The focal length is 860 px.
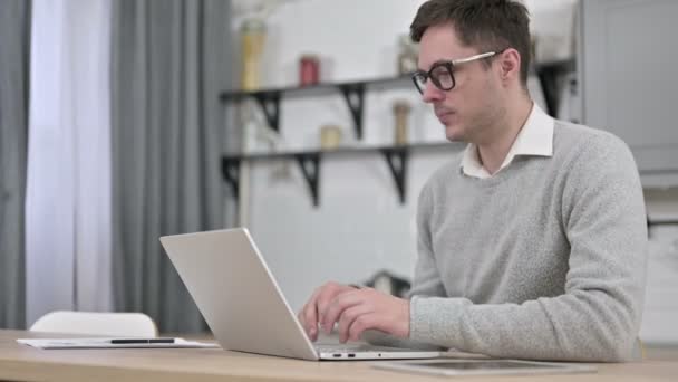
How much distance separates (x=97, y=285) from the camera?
3.03 m

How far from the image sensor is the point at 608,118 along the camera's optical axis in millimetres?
2828

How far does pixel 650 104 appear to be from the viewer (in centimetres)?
279

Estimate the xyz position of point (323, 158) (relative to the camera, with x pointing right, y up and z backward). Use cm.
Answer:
(-6, 14, -365)

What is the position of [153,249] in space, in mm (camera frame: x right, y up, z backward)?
(-709, -223, -3287)

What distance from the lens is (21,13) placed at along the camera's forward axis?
280 centimetres

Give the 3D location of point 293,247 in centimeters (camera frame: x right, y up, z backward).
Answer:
(-19, -24, -371)

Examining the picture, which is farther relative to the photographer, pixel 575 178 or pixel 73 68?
pixel 73 68

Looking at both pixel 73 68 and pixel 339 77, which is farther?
pixel 339 77

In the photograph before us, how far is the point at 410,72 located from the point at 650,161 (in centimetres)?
101

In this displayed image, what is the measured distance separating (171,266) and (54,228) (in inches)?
22.7

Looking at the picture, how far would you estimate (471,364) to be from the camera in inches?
39.0

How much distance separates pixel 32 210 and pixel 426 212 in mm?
1546

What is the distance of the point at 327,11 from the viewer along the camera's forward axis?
3.70 metres

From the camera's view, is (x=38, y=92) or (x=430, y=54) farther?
(x=38, y=92)

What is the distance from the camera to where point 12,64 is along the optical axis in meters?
2.74

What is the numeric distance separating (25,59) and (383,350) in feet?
6.54

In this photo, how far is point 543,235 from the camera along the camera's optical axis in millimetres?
1494

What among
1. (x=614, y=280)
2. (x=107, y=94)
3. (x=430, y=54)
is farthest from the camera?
(x=107, y=94)

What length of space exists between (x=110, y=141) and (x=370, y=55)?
1134 millimetres

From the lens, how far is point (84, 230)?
9.76 ft

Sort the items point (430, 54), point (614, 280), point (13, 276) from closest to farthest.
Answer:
point (614, 280), point (430, 54), point (13, 276)

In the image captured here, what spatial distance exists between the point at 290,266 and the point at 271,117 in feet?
2.14
